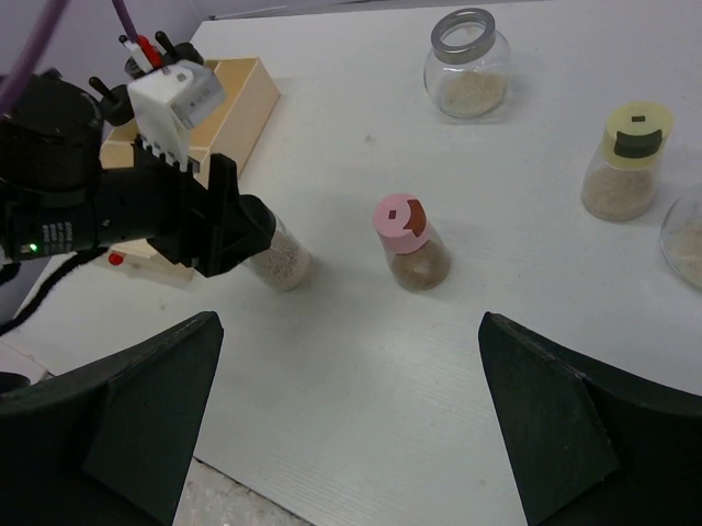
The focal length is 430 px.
[request] Give me the side offset to the pink-capped jar at [418, 256], measured from the fingertips. Roughly is fine.
[reply] 7 centimetres right.
[request] Along the approach direction, how far must the gripper still advance to reach the pink-capped jar at [418, 256]? Roughly is fine.
[reply] 19 centimetres.
